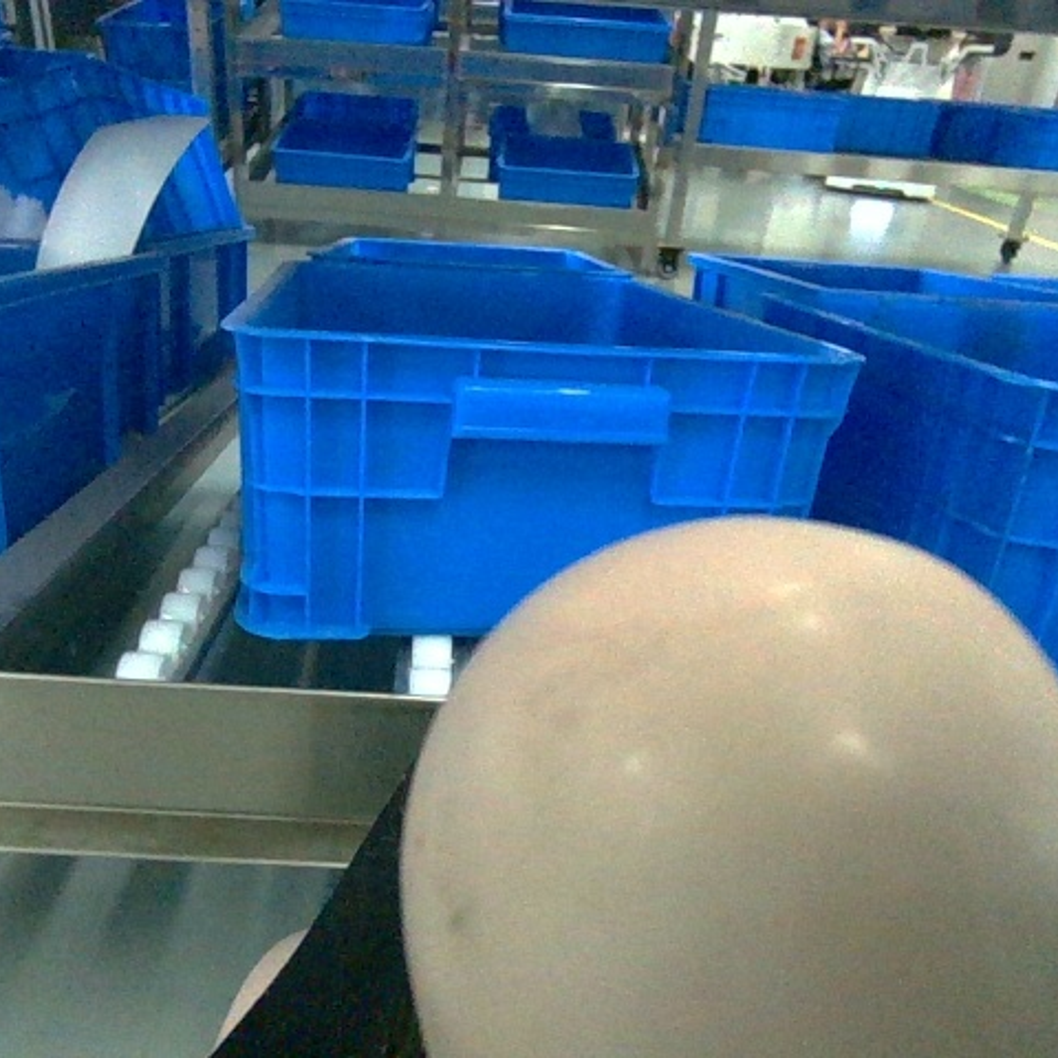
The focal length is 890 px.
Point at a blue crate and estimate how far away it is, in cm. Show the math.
Location: (461, 430)
Opposite edges: (243, 448), (823, 448)
Size in the image = 823 - 243 = 580 px
Physical size: about 30.3 cm
Distance from the camera = focal length * physical size / size in the image = 890 * 30.3 / 580 = 46.5 cm
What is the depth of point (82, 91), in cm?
84.1
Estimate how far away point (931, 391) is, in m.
0.52
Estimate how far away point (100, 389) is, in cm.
67.1
